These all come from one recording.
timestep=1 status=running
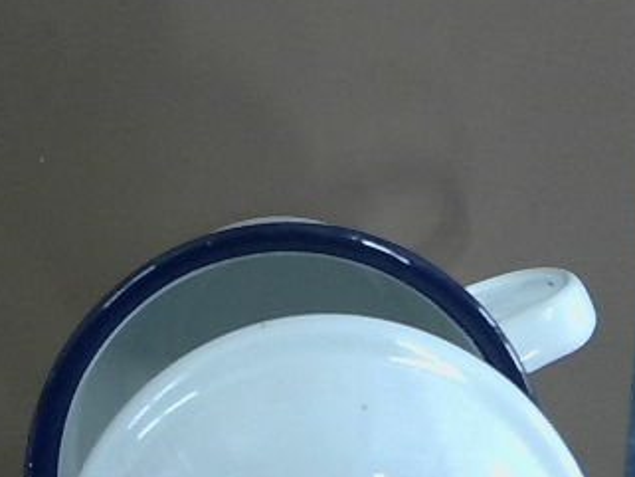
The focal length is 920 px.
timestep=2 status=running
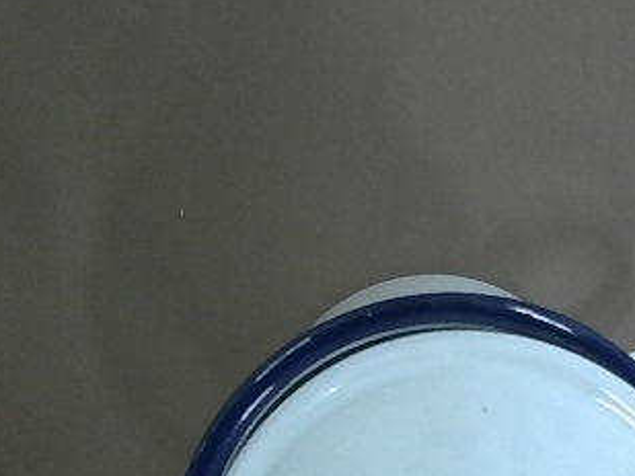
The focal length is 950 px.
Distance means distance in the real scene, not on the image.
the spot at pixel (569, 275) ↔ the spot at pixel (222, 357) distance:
11 centimetres
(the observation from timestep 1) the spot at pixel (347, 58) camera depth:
29 centimetres
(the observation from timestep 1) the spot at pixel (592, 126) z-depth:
30 centimetres
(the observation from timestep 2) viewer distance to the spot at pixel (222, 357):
30 centimetres
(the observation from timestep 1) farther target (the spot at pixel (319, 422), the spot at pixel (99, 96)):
the spot at pixel (99, 96)
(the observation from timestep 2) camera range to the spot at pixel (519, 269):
29 centimetres
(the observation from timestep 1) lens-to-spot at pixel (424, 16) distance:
29 centimetres
